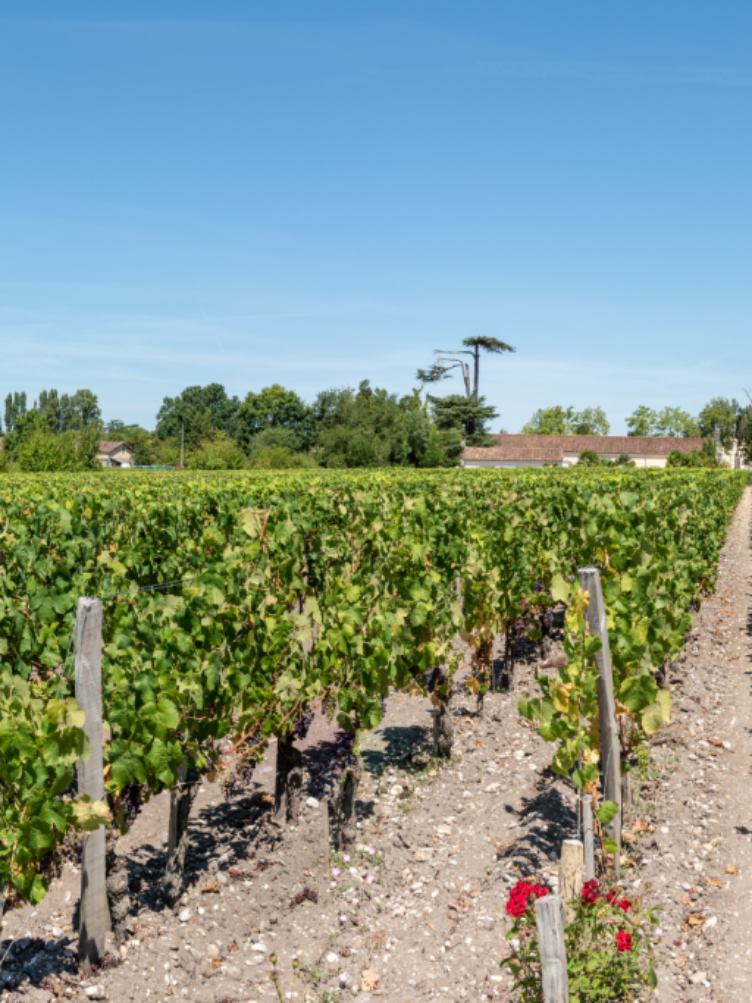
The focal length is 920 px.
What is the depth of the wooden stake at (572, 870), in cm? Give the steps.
Edge pixels: (572, 839), (570, 900)
Physical size ≈ 26.9 cm
Apparent size = √((572 - 570)² + (900 - 839)²) = 61 px
Depth = focal length · physical size / apparent size = 920 · 26.9 / 61 = 405.7 cm
